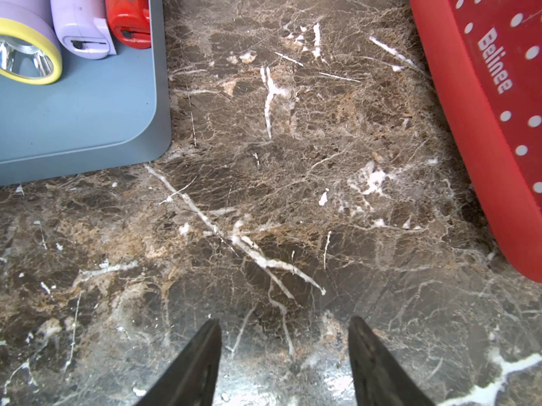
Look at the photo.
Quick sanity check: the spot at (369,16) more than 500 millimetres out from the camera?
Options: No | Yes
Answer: No
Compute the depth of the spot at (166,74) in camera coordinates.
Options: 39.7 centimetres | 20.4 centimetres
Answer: 20.4 centimetres
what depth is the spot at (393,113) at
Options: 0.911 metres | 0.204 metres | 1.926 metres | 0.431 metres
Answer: 0.204 metres
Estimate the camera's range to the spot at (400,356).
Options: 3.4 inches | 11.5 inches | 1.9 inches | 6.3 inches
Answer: 6.3 inches
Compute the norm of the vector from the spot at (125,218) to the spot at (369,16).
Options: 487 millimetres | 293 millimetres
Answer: 293 millimetres
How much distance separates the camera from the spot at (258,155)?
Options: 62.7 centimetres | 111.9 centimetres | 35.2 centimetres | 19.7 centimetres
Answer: 19.7 centimetres
